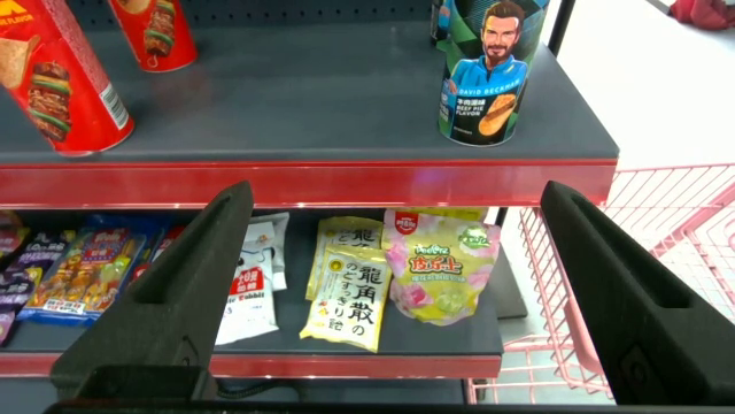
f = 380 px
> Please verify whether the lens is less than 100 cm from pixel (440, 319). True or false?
True
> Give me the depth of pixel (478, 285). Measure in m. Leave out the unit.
0.628
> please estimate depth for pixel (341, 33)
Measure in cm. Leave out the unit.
49.9
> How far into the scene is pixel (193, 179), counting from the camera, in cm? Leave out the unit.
31.3
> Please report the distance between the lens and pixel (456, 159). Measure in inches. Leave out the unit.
12.1
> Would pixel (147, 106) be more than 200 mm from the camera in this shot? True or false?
True
